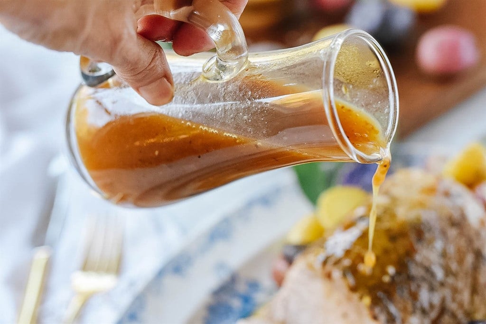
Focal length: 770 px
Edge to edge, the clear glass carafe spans 6 centimeters.
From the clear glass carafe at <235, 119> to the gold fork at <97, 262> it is 20 centimeters.
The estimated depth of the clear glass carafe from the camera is 37 centimeters.
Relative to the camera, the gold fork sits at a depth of 52 centimeters.
